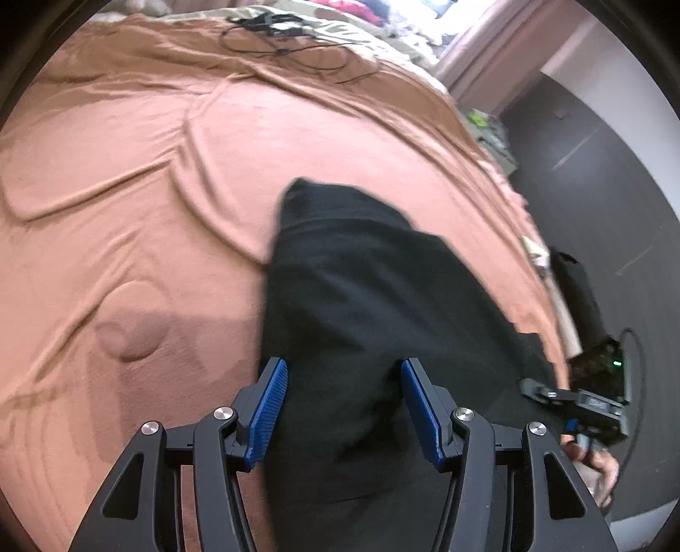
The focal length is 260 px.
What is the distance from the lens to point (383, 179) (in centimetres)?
31.4

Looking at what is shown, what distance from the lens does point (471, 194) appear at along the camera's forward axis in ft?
1.41

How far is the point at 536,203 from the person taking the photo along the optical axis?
124.1cm

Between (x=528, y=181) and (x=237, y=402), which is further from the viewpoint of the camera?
(x=528, y=181)

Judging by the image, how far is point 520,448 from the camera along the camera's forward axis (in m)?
0.06

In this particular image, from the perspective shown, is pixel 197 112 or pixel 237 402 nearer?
pixel 237 402

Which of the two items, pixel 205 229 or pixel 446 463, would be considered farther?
pixel 205 229

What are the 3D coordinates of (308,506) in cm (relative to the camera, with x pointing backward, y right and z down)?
(-10.4, -1.8, 11.2)

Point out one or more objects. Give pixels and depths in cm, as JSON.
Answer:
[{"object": "rust-brown blanket", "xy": [149, 170], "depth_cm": 17.7}]

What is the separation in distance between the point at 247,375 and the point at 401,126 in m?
0.54

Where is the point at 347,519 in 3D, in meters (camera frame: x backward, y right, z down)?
(-0.100, 0.003, 0.119)

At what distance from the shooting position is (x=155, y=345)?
0.13 m

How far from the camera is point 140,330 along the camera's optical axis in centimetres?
12.5

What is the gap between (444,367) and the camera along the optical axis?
0.16m

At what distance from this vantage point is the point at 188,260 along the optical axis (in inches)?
6.32

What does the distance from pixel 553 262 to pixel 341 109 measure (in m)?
0.49

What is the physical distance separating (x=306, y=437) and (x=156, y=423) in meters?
0.07

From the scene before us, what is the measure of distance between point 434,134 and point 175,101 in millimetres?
564
